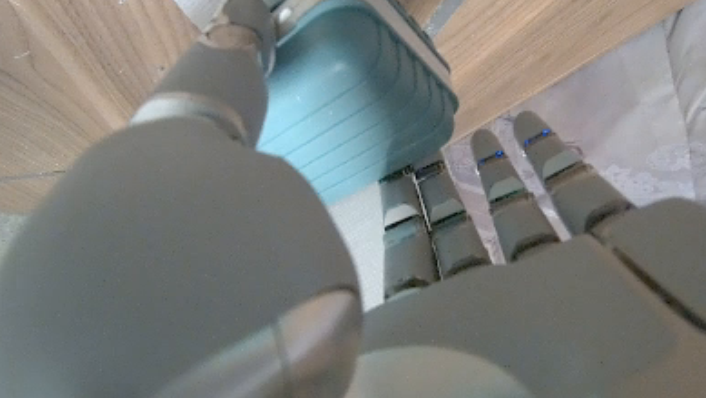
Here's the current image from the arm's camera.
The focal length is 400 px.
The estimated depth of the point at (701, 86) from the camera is 33.9 centimeters.
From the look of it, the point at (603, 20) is 34.9 centimeters from the camera.
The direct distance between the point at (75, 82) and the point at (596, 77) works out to 52.2 centimeters.
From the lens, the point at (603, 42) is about 39.7 centimeters away.
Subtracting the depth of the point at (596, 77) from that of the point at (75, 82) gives -12.3 centimeters.
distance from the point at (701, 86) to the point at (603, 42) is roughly 10.3 centimeters
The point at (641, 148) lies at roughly 40.4 centimeters from the camera.
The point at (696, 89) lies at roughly 34.4 centimeters from the camera.
